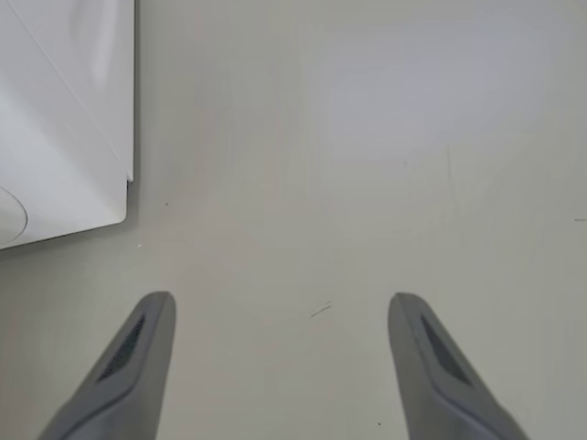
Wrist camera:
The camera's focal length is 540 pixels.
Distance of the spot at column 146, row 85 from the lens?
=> 17.5 inches.
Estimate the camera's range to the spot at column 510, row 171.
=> 13.7 inches.
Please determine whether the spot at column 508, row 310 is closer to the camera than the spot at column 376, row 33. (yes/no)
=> Yes.
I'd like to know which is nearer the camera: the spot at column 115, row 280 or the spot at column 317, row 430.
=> The spot at column 317, row 430.
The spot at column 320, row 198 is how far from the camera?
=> 14.3 inches.
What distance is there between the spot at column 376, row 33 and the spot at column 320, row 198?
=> 6.0 inches.
